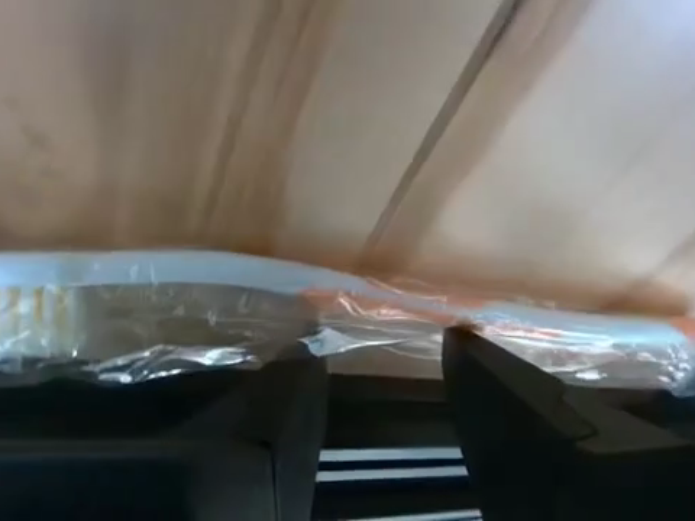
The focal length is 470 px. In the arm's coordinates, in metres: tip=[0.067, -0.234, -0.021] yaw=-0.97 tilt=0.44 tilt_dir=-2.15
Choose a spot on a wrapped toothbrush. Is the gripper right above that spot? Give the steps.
Wrapped toothbrush: pixel (300, 322)
Going straight down, the gripper lands at: (389, 346)
Offset right in the picture: about -0.019 m
Offset up in the picture: about 0.014 m
Picture right, in the arm's axes = (cos(yaw), sin(yaw)) = (cos(-0.97), sin(-0.97)) = (0.565, -0.825)
Picture up, in the arm's axes = (-sin(yaw), cos(yaw)) = (0.825, 0.565)
Move = offset right * picture right + offset up * picture up = -0.019 * (0.565, -0.825) + 0.014 * (0.825, 0.565) = (0.001, 0.024) m
New position = tip + move = (0.067, -0.234) + (0.001, 0.024) = (0.068, -0.210) m
Length of the move = sqrt(0.001^2 + 0.024^2) = 0.024 m
Lined up (within 0.02 m)? 0.024 >= 0.02, so no
